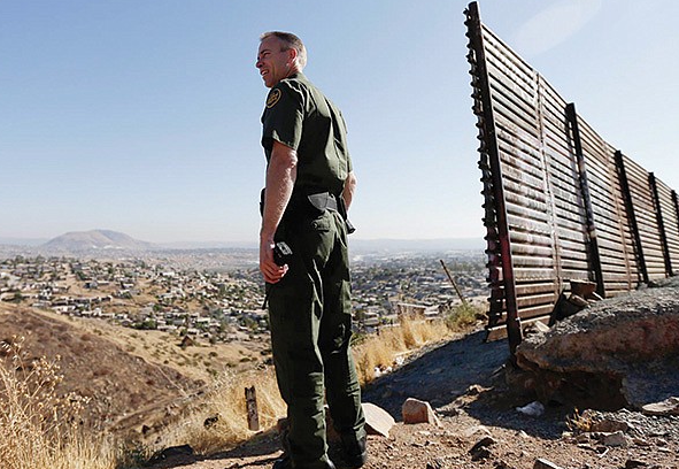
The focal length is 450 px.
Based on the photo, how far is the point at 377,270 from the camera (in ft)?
250

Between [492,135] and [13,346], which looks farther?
[492,135]

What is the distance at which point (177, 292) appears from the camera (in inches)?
2307

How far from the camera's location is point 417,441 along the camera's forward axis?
2.82 m

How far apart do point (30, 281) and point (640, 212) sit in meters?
67.2

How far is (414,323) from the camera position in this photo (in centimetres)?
811

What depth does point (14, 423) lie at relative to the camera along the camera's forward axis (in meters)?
2.55

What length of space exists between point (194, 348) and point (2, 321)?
11726 mm

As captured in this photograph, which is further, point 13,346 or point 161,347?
point 161,347

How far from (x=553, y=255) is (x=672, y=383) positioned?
7.52ft

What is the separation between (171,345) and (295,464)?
30.8 m

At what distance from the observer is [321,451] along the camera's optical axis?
2176 millimetres

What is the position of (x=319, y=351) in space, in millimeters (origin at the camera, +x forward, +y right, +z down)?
(2503, -111, 654)

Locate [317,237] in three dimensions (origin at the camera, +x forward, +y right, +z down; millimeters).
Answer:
(2315, -114, 14)

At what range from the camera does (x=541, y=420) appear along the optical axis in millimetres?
3332

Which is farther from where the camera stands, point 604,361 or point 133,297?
point 133,297

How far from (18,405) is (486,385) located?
368 centimetres

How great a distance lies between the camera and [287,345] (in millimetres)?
2211

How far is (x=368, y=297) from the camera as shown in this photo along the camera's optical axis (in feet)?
132

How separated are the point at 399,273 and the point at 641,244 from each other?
57.8m

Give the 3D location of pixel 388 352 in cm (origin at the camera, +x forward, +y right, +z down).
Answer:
(651, 72, 171)

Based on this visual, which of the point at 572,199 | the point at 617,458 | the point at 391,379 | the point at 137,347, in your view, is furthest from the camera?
the point at 137,347

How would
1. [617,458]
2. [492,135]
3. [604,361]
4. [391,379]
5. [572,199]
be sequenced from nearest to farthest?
[617,458]
[604,361]
[492,135]
[391,379]
[572,199]
